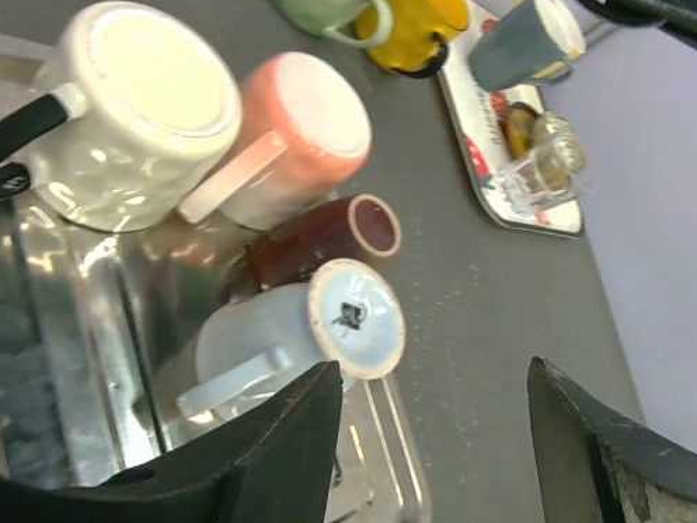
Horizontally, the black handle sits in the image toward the left.
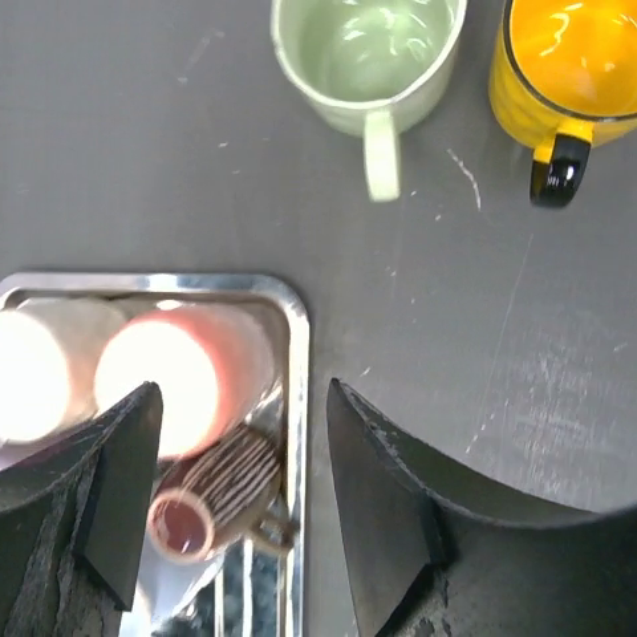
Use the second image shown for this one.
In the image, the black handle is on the right.
